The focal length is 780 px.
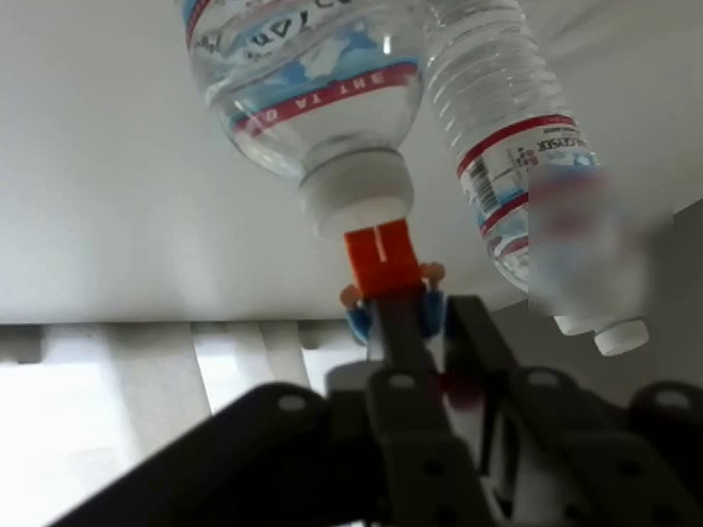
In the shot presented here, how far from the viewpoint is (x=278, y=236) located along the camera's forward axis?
65.3 cm

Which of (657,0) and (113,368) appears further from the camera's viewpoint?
(113,368)

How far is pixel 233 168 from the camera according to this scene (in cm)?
53.6

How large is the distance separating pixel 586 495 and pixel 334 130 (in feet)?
0.39

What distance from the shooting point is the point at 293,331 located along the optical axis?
85.6cm

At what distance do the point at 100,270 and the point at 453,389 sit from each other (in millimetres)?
520

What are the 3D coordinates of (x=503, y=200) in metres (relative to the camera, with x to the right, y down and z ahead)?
(0.072, -0.030, 0.380)

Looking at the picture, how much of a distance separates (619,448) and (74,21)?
345 mm

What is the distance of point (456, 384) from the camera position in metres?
0.15

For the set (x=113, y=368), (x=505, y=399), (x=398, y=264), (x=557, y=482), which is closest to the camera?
(x=557, y=482)

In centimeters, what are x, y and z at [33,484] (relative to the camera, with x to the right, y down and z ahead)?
(-26.7, 18.6, 63.9)

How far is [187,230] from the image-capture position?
1.967 ft

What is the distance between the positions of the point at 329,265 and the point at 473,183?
0.36 meters

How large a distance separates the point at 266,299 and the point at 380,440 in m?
0.68

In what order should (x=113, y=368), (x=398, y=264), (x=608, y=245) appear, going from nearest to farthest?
(x=398, y=264)
(x=608, y=245)
(x=113, y=368)

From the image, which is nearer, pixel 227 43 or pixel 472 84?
pixel 227 43

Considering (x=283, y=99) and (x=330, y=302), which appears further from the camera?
(x=330, y=302)

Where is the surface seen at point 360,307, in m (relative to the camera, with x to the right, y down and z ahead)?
(0.002, 0.010, 0.180)

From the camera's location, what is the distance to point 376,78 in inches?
7.65

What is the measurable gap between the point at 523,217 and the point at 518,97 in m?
0.06

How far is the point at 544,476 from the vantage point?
0.11 m

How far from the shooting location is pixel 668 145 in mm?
695

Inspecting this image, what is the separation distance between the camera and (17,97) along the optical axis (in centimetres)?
40.5
